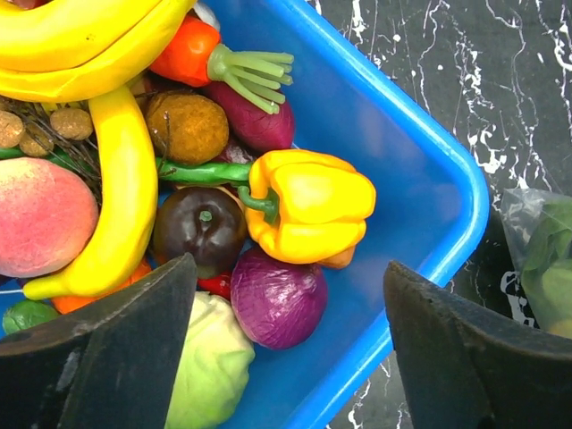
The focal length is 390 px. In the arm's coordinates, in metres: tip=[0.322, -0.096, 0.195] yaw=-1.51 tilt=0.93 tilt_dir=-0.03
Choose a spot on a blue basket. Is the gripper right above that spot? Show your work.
Blue basket: at (364, 124)
Going straight down, the gripper lands at: (272, 256)
Error right in the picture ≈ 0.055 m
Error up in the picture ≈ 0.083 m
Picture right, in the arm's axes = (cos(yaw), sin(yaw)) = (cos(-1.51), sin(-1.51)) = (0.061, -0.998)
Picture up, in the arm's axes = (-sin(yaw), cos(yaw)) = (0.998, 0.061)
Move = error right × picture right + error up × picture up = 0.055 × (0.061, -0.998) + 0.083 × (0.998, 0.061) = (0.086, -0.050) m
Goal = tip + move = (0.322, -0.096) + (0.086, -0.050) = (0.408, -0.146) m
Length of the move = √(0.086² + (-0.050)²) = 0.099 m
Lined up (within 0.02 m)? 0.099 ≥ 0.02, so no
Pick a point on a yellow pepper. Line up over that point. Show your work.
Yellow pepper: at (311, 201)
Going straight down, the gripper lands at: (272, 256)
Error right in the picture ≈ 0.022 m
Error up in the picture ≈ 0.034 m
Picture right, in the arm's axes = (cos(yaw), sin(yaw)) = (cos(-1.51), sin(-1.51)) = (0.061, -0.998)
Picture up, in the arm's axes = (-sin(yaw), cos(yaw)) = (0.998, 0.061)
Move = error right × picture right + error up × picture up = 0.022 × (0.061, -0.998) + 0.034 × (0.998, 0.061) = (0.035, -0.020) m
Goal = tip + move = (0.322, -0.096) + (0.035, -0.020) = (0.357, -0.116) m
Length of the move = √(0.035² + (-0.020)²) = 0.040 m
Already lined up (within 0.02 m)? 0.040 ≥ 0.02, so no
